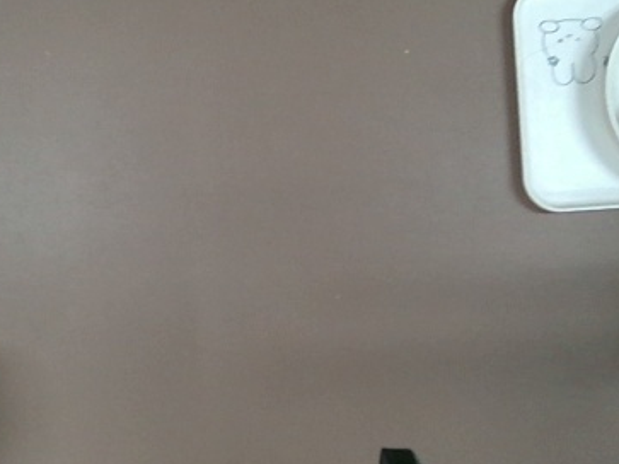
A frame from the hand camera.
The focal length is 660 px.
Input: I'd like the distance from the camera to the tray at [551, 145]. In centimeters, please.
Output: Around 67.0 centimeters.
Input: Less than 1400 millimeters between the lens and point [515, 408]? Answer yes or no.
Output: Yes
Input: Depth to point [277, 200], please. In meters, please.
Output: It's about 0.638 meters away.
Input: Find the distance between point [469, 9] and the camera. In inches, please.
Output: About 26.2 inches from the camera.
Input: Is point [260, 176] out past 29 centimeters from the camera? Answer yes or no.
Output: Yes
